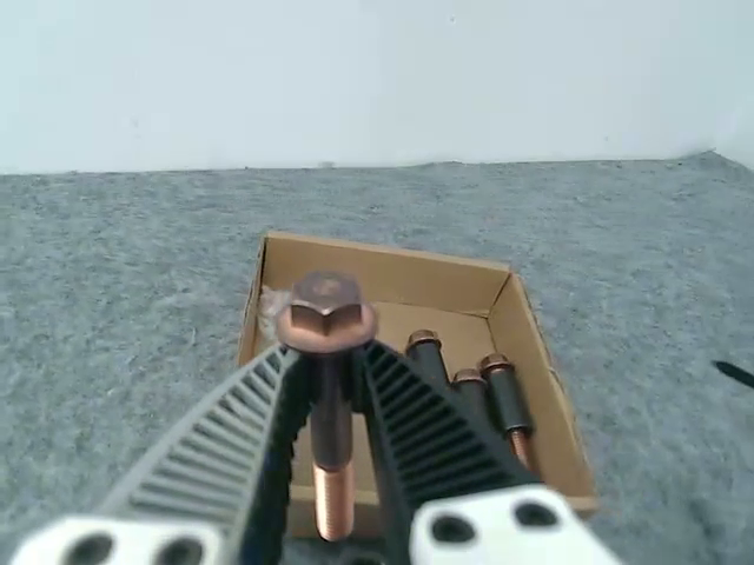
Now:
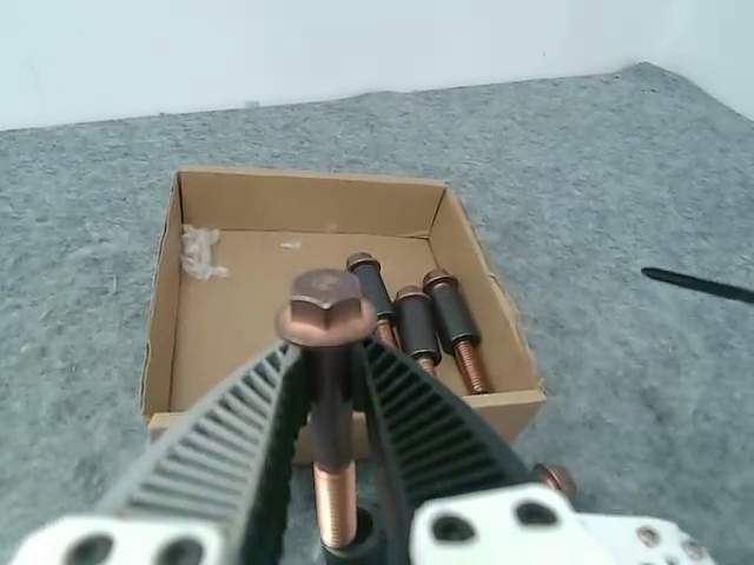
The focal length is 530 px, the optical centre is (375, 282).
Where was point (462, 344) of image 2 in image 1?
[515, 434]
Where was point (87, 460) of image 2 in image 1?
hidden
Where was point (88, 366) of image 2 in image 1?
[165, 415]
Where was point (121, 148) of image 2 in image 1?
[205, 199]
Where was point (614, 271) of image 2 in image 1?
[669, 370]
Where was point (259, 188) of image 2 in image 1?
[334, 258]
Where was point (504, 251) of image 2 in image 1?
[560, 338]
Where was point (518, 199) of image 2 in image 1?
[576, 284]
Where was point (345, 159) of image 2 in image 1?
[411, 228]
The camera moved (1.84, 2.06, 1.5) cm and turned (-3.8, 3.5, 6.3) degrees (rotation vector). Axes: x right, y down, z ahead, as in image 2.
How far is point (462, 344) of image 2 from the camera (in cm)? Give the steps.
In image 1: (515, 434)
Lens distortion: small
Without the rotation = (515, 434) rotated by (3.8, -3.5, -6.3) degrees = (492, 381)
Shift in y = 381 - 344 = 37 px
Pixels from centre = 381 - 282 = 99 px
Depth = (focal length · move down - pixels from centre · move ahead) / shift = (530 · 2.06 - 99 · 1.5) / 37 = (1091.8 - 148.5) / 37 = 943.3 / 37 = 25.5 cm
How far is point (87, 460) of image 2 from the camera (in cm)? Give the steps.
In image 1: hidden, so can't triangulate
Depth by eye ≈ 20.5 cm
